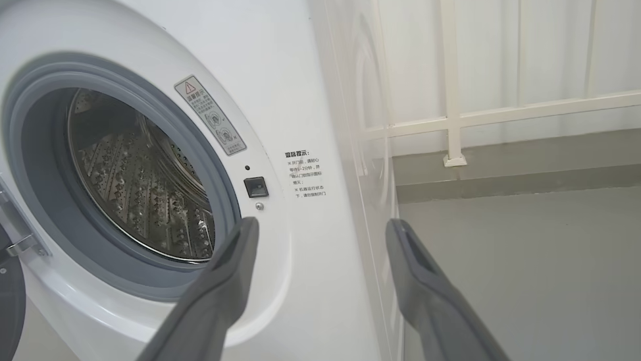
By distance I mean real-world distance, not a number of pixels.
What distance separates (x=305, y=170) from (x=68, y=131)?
406 mm

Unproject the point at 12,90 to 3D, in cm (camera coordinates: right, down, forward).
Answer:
(-35.3, -10.4, 35.8)

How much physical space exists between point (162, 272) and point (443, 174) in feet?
3.117

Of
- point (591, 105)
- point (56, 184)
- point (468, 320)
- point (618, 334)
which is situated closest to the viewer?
point (468, 320)

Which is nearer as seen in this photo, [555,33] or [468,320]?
[468,320]

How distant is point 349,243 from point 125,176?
0.594m

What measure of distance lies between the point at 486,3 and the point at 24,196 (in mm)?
1221

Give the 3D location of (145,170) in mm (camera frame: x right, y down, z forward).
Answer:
(-411, -22, 751)

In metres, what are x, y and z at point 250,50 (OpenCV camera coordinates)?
(-0.055, -0.102, 0.259)

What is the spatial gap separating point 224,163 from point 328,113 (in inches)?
5.07

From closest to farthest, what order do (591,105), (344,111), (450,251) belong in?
(344,111) → (450,251) → (591,105)

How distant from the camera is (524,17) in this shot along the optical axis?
97.6 cm

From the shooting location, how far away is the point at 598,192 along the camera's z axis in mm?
958

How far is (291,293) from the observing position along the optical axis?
0.363 m

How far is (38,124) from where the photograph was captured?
403 mm

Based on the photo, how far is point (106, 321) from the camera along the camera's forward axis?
495 mm

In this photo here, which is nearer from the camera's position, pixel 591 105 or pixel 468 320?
pixel 468 320

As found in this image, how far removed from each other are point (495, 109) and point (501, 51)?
0.602 ft

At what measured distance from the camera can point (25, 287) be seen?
0.467m

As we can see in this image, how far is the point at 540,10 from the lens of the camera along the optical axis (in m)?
0.979

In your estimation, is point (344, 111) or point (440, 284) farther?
point (344, 111)

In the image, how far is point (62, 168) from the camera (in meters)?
0.473

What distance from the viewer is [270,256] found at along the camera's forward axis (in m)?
0.371
